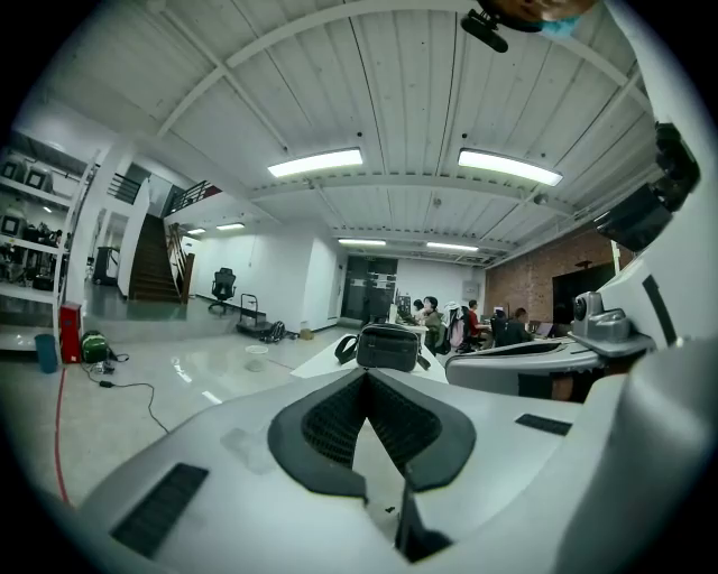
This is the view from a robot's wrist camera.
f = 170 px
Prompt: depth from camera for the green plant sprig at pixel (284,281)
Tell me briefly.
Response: I can't answer that: there isn't a green plant sprig in the photo.

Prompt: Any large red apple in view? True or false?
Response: False

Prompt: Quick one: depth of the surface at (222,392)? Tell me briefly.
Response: Maybe 4 feet.

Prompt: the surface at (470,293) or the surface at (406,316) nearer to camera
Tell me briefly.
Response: The surface at (406,316) is closest.

